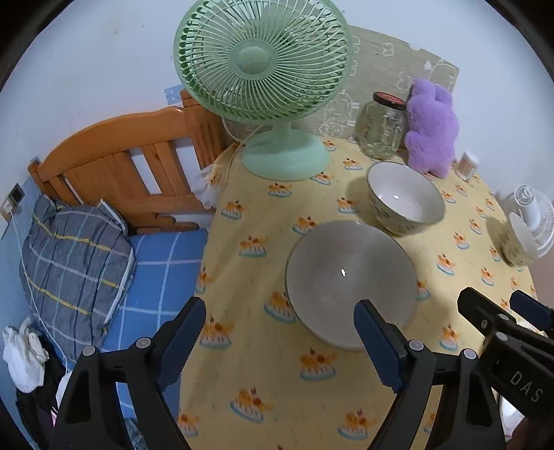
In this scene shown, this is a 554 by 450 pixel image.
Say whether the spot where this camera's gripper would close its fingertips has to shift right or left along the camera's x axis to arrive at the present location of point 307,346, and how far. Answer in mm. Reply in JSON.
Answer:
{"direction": "right", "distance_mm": 30}

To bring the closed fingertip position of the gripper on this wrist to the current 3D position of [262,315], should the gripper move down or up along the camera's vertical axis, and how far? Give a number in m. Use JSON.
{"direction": "down", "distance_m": 0.046}

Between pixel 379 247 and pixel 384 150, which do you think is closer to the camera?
pixel 379 247

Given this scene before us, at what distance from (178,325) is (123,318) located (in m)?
0.63

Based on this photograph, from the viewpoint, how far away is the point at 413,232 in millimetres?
244

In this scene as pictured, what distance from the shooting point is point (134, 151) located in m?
0.46

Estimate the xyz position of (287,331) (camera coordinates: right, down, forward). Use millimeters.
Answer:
(8, 96, 215)

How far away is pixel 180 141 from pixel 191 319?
0.51 metres

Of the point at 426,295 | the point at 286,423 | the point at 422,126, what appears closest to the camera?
the point at 286,423

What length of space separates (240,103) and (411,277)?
27.1 cm

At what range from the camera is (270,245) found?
0.28 meters

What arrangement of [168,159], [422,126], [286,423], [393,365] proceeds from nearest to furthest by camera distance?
1. [393,365]
2. [286,423]
3. [422,126]
4. [168,159]

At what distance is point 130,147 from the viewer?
43.3 cm

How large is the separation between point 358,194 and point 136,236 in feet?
2.44

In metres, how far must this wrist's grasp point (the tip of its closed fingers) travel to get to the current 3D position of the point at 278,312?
0.11

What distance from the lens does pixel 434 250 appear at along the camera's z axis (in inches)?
10.67

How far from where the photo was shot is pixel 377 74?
0.31 m

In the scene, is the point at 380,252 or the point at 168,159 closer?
the point at 380,252

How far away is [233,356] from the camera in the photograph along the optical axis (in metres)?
0.20

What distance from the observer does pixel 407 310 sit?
6.23 inches

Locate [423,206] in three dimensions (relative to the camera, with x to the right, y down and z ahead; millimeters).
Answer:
(223, -55, 272)

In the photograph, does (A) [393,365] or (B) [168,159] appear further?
(B) [168,159]

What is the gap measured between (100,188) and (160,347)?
786 mm

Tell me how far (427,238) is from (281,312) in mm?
258

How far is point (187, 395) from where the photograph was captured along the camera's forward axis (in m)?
0.17

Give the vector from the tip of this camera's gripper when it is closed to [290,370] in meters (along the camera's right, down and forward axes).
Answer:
(0.011, 0.098, 0.061)

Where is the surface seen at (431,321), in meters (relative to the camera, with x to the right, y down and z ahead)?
(0.198, 0.104, 0.210)
